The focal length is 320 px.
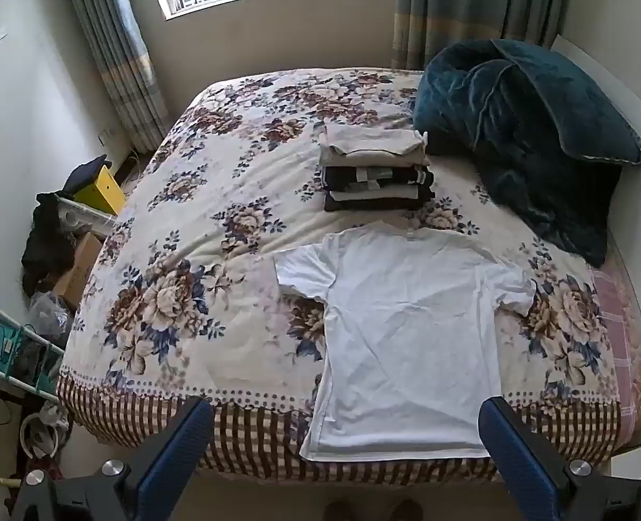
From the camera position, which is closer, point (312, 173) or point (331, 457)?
point (331, 457)

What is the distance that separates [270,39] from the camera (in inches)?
54.98

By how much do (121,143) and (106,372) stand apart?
184.3 centimetres

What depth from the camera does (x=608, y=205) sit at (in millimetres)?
762

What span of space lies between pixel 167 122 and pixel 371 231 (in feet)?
5.55

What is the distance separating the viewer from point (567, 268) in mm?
697

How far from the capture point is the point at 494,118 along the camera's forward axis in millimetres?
811

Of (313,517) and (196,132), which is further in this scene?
(196,132)

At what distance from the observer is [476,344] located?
1.929ft

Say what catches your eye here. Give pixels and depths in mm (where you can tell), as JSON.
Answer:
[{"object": "crumpled teal blanket", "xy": [527, 141], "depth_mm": 774}, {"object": "white T-shirt", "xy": [411, 336], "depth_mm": 628}, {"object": "cluttered rack", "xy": [0, 352]}]

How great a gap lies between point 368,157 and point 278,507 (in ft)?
3.50

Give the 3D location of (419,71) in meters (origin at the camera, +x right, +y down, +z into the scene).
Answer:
(0.452, -0.934, 1.314)

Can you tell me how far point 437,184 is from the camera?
900 mm

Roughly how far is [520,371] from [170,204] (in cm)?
108.0

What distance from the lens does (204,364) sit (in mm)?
644

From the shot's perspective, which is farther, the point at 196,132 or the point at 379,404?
the point at 196,132

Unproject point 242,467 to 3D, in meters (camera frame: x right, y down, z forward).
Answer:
(-0.168, 0.410, 0.538)

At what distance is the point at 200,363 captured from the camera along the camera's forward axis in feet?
2.12
